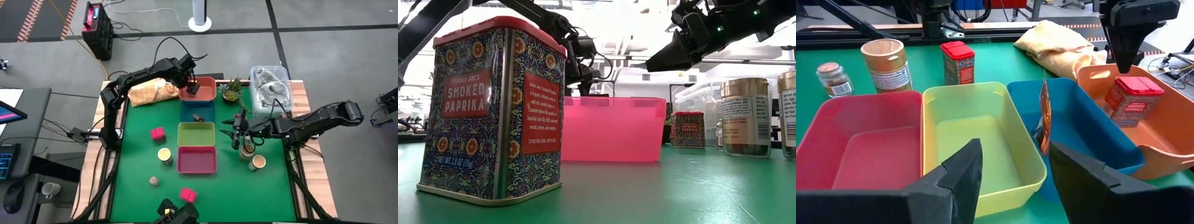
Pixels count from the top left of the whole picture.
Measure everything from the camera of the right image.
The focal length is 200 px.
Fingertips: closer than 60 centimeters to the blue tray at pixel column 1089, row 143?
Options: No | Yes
Yes
